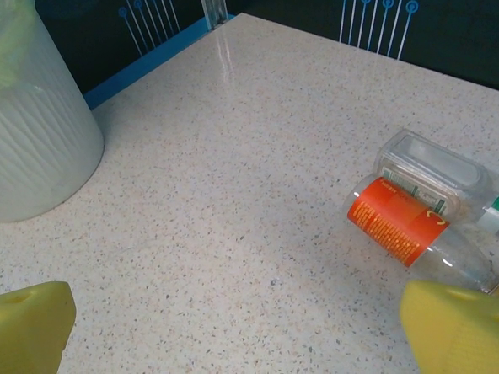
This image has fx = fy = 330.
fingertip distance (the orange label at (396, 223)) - 26 cm.
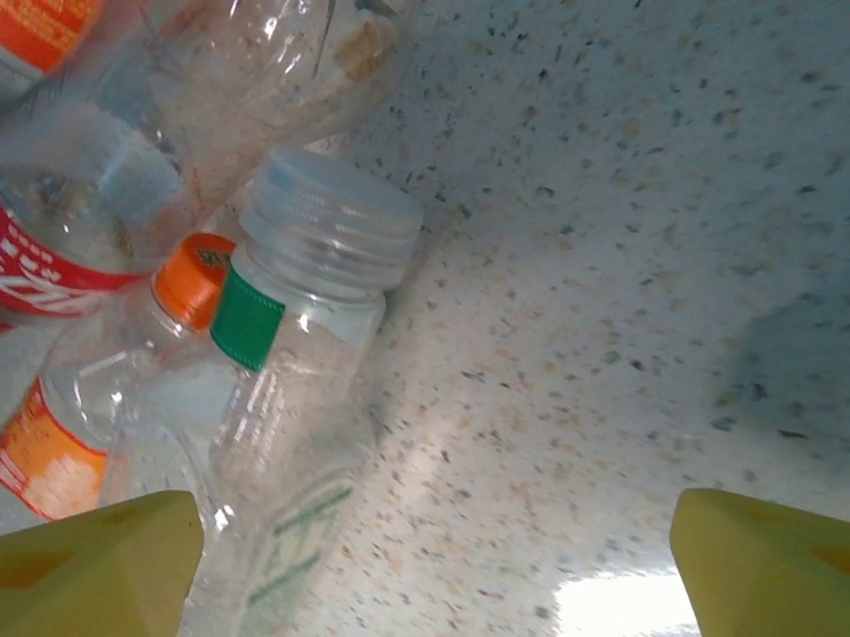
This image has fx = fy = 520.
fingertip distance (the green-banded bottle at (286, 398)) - 5 cm.
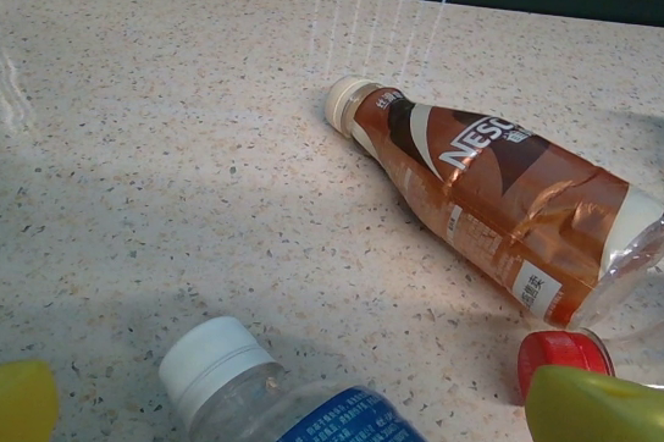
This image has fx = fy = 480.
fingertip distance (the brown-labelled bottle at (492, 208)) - 12 cm.
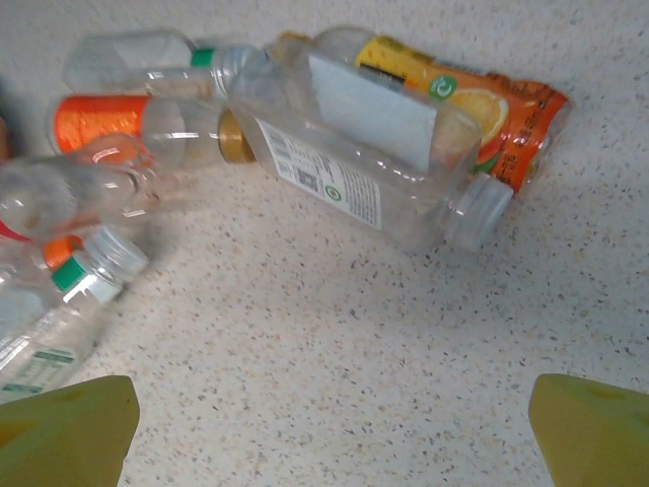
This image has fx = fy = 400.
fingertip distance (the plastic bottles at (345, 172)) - 14 cm.
